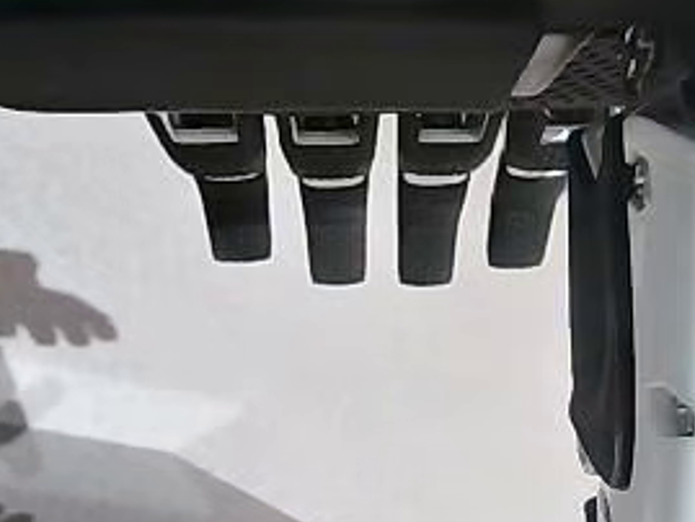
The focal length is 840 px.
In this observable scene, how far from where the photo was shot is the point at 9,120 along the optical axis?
624mm

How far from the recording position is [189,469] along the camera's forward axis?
0.647 meters

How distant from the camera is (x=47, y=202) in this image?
2.076ft

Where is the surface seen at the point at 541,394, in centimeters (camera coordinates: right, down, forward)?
(21.9, 14.9, 91.2)

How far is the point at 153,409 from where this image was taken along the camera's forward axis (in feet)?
2.160

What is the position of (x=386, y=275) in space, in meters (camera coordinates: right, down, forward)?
(0.039, 0.015, 0.804)

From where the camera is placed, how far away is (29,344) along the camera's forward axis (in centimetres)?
61.2

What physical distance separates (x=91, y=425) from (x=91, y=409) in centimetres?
1.2

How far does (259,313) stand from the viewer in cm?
72.2

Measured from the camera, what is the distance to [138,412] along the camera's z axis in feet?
2.136

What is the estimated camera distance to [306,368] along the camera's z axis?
0.742m

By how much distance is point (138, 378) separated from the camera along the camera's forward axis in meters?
0.655

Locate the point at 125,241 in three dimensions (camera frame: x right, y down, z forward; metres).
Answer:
(-0.170, -0.013, 0.662)
